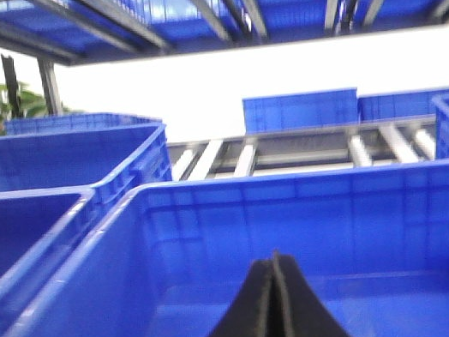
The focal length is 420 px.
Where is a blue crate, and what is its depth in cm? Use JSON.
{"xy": [327, 108], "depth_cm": 156.2}
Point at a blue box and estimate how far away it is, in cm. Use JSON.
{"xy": [39, 225], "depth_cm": 58.5}
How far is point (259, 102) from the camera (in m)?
1.58
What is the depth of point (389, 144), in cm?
102.7
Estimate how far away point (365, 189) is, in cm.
53.0
